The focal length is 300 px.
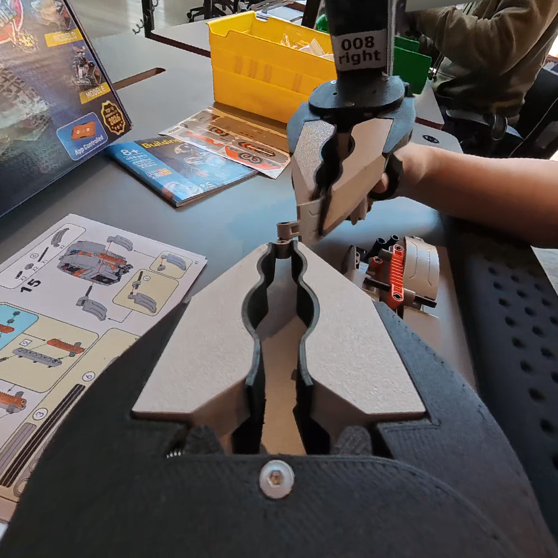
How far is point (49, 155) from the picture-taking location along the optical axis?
0.248 m

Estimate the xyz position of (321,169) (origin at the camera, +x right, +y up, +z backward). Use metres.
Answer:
(0.028, 0.071, -0.188)

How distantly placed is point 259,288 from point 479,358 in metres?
0.217

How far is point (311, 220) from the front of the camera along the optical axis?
0.163m

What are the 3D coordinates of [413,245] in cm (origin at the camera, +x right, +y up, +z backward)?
(9.9, 2.5, -21.6)

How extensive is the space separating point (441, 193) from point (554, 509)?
0.883 ft

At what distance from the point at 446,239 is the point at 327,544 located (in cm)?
37.2

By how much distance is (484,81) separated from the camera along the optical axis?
83.1 cm

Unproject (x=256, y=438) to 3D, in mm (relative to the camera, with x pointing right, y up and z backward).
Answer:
(-12, -92, -174)

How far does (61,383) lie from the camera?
0.169m

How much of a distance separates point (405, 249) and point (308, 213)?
93 millimetres

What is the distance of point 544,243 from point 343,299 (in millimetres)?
381

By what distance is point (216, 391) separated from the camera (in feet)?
0.228

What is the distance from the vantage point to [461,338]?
0.253m

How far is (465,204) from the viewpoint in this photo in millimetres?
320

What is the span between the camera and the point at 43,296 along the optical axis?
0.206m

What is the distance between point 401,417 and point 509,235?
0.378 meters

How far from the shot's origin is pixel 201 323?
8.9 cm
